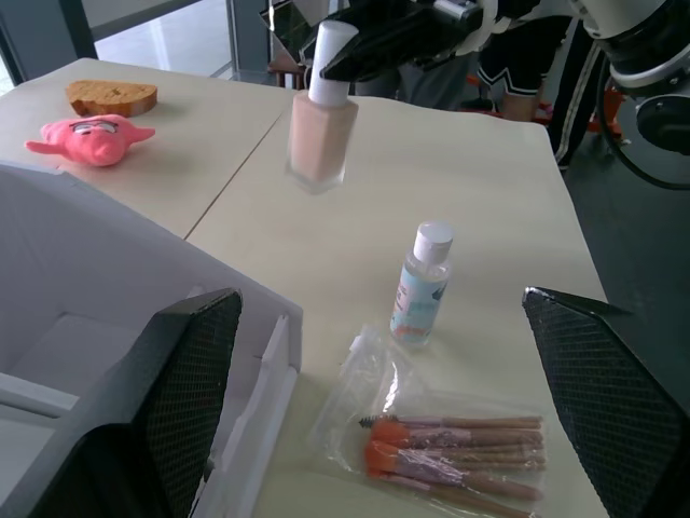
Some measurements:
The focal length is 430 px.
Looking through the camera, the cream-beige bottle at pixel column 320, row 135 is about 27.2 cm away.
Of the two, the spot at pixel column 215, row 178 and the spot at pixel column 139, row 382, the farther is the spot at pixel column 215, row 178.
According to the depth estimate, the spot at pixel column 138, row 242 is 22.9 cm from the camera.
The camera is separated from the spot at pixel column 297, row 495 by 23.7 cm.
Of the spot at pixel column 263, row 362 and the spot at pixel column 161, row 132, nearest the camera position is the spot at pixel column 263, row 362.
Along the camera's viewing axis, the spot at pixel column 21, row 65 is 94.5 cm out.
